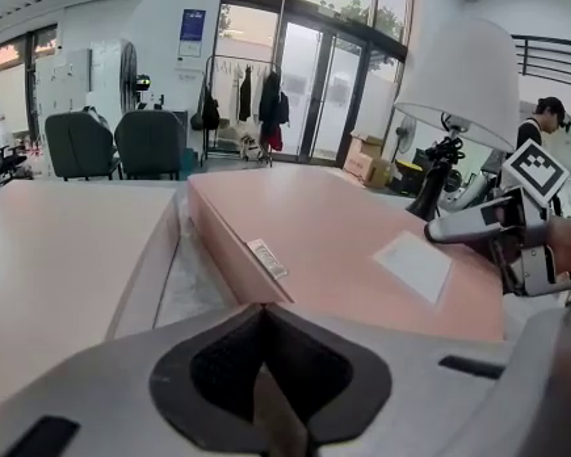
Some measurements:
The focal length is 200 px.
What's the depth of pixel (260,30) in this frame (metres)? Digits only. 2.096
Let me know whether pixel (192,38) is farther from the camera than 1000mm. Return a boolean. True
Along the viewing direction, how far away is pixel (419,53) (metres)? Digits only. 2.588
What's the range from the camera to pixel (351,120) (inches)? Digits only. 130.8
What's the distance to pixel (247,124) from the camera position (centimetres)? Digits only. 277.1
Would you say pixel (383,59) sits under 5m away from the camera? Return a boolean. True
